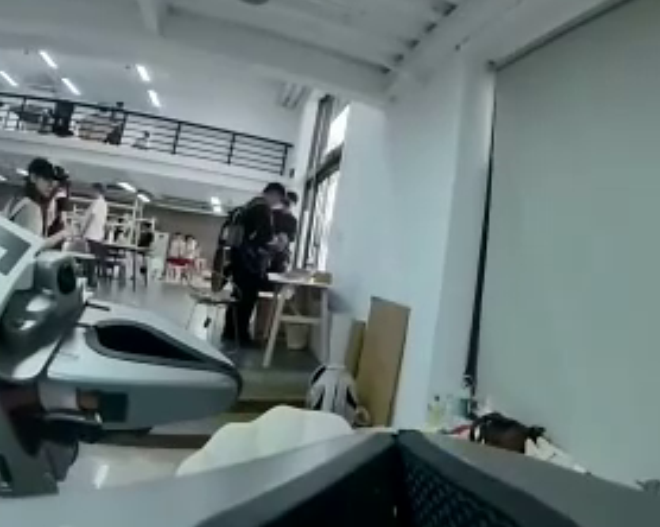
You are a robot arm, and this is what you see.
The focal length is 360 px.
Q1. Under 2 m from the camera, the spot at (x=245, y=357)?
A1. nope

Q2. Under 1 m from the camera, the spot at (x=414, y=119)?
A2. nope

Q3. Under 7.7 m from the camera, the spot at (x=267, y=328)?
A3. yep

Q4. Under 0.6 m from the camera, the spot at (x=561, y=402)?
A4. nope

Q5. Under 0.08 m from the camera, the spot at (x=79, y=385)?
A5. nope

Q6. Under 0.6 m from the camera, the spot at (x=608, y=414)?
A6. nope

